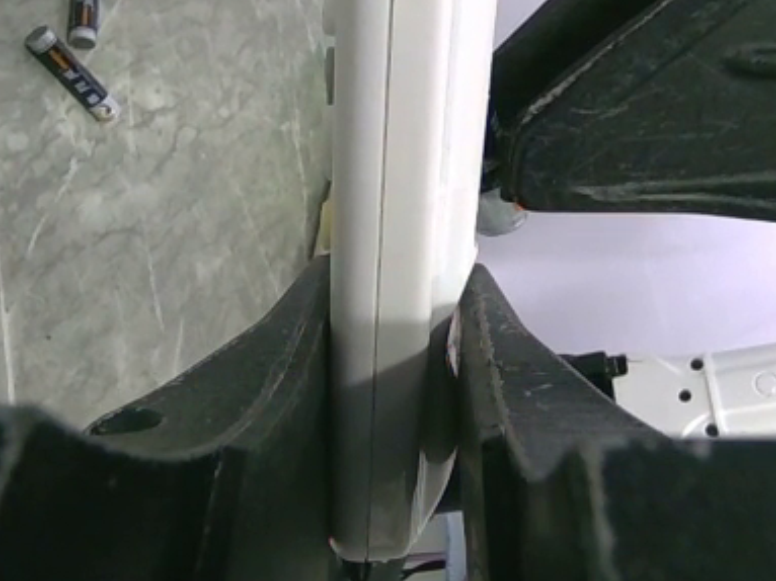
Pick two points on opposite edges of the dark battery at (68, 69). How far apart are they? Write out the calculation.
Physical size ~ 4.3 cm
Edge pixels: (31, 32), (116, 117)
Size in pixels = sqrt((116 - 31)**2 + (117 - 32)**2) = 120 px
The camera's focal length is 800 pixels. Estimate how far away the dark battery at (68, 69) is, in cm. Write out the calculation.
Depth = focal length * physical size / size in pixels = 800 * 4.3 / 120 = 28.7 cm
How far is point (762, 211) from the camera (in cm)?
11.8
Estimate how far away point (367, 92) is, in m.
0.093
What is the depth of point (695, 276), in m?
0.726
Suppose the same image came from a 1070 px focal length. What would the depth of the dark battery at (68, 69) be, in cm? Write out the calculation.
Depth = focal length * physical size / size in pixels = 1070 * 4.3 / 120 = 38.3 cm
